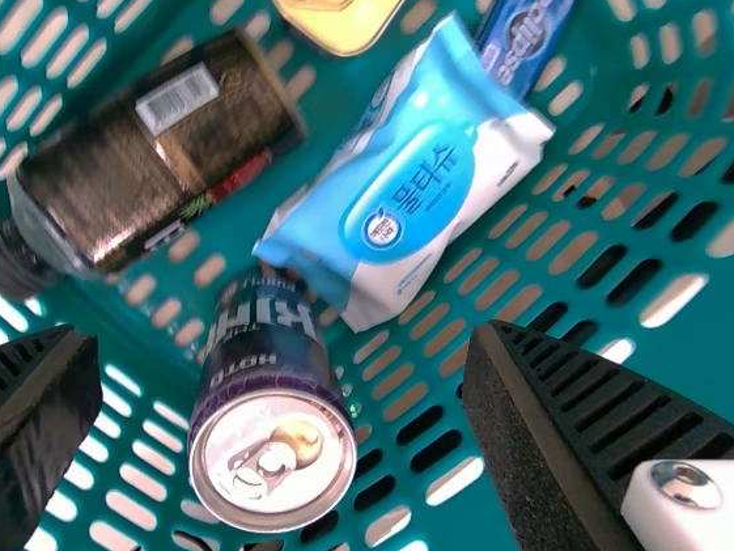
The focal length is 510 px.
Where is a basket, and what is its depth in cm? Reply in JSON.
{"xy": [597, 254], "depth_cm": 21.4}
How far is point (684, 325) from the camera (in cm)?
16.7
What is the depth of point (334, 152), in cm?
26.4
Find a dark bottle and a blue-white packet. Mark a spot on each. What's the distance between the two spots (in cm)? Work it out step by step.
Dark bottle: pixel (105, 190), depth ≈ 21.6 cm
Blue-white packet: pixel (442, 143), depth ≈ 23.7 cm
Offset in the image plane ≈ 15.1 cm
Depth offset = 23.7 - 21.6 = 2.1 cm
Distance = sqrt(offset in the image plane^2 + depth offset^2) = sqrt(15.1^2 + 2.1^2) = 15.2 cm
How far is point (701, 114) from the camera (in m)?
0.22
